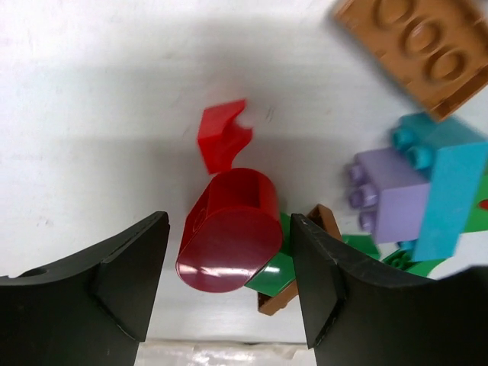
Viewing this photo the right way up, on which side of the purple brick at [384, 191] does the red rounded lego at [229, 236] appear: left or right? Answer: left
If the robot exchanged the positions of the red rounded lego at [229, 236] and the purple brick at [384, 191], would the red rounded lego at [229, 236] appear on the left or right of the purple brick at [384, 191]? Answer: right
